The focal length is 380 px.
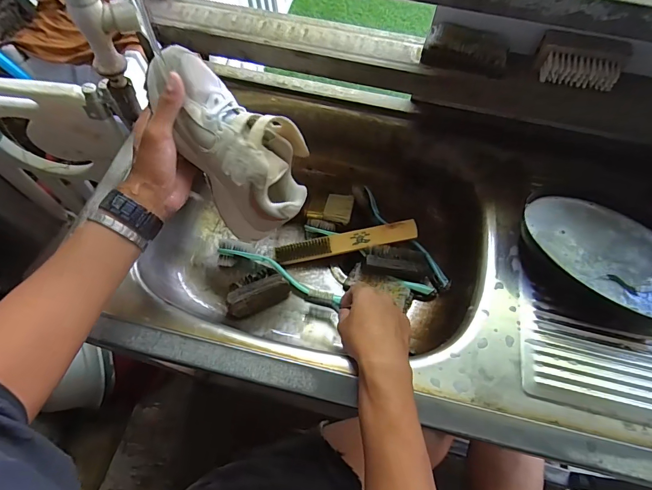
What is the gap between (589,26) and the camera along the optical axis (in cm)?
38.0

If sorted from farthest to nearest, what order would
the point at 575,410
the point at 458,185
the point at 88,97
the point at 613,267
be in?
1. the point at 88,97
2. the point at 458,185
3. the point at 613,267
4. the point at 575,410

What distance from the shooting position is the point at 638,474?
37.6 centimetres

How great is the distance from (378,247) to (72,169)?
0.817 m

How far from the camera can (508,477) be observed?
1.876ft

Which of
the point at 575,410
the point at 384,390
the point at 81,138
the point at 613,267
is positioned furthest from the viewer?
the point at 81,138

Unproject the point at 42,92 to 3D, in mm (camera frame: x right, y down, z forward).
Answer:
(-544, -292, 723)

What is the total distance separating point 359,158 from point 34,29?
0.767m

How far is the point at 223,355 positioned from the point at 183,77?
0.984ft

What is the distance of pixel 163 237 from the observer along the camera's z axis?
1.827 feet

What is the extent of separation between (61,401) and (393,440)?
0.902m

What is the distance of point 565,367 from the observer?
427 mm

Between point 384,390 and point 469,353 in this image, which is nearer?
point 384,390

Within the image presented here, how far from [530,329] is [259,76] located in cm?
54.6

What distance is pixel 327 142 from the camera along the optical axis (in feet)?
2.136

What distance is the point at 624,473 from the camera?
1.232ft

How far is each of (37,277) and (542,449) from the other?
52.0cm

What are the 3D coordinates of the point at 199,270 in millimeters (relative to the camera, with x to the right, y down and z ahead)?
(-202, 40, 602)

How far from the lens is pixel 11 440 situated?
29.0cm

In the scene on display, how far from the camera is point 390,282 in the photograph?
58.3 centimetres

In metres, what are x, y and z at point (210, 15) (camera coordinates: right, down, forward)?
(-0.161, -0.320, 0.526)

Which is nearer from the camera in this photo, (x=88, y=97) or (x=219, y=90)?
(x=219, y=90)

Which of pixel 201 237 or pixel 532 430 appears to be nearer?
pixel 532 430
